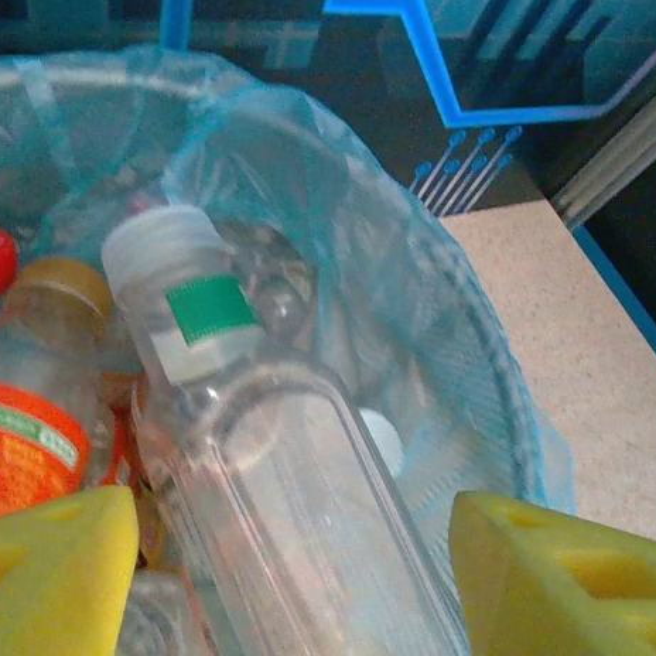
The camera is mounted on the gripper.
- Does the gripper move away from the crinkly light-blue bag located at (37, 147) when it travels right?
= Yep
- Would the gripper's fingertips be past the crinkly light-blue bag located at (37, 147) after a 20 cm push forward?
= Yep
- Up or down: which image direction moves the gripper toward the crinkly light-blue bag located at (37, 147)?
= up
